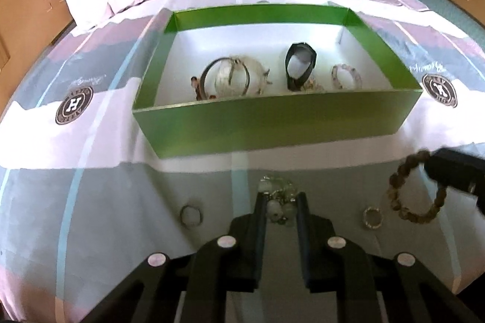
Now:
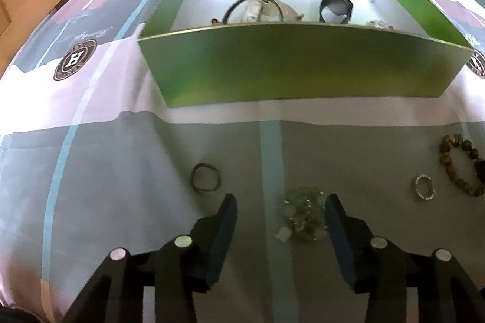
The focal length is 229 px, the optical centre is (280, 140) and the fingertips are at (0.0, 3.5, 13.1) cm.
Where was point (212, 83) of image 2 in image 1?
[193, 140]
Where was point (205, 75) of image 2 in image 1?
[187, 134]
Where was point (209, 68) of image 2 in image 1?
[190, 129]
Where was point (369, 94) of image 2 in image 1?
[326, 140]
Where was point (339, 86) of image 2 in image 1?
[297, 137]
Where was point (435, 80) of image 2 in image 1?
[388, 120]
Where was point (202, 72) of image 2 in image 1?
[184, 132]
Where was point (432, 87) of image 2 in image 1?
[386, 126]
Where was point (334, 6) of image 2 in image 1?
[300, 54]
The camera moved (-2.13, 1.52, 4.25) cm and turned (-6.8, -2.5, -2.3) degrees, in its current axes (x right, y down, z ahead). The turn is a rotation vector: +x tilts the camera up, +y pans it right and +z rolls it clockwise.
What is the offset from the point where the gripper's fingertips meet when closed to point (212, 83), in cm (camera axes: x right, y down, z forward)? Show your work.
In image 1: (193, 140)
Lens distortion: too large to triangulate
Depth by eye ≈ 15.5 cm
Right of the camera ≈ -4.8 cm
Down from the camera ≈ -4.1 cm
Offset = (right, down, depth) - fingertips = (-4.8, -4.1, 15.5) - (0.0, 3.5, 13.1) = (-4.8, -7.6, 2.4) cm
Is that point where the fingertips would close? no
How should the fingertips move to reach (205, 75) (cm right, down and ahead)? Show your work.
In image 1: (187, 134)
Lens distortion: too large to triangulate
Depth by eye ≈ 14.6 cm
Right of the camera ≈ -5.1 cm
Down from the camera ≈ -4.5 cm
Offset = (right, down, depth) - fingertips = (-5.1, -4.5, 14.6) - (0.0, 3.5, 13.1) = (-5.1, -8.0, 1.5) cm
Is that point where the fingertips would close? no
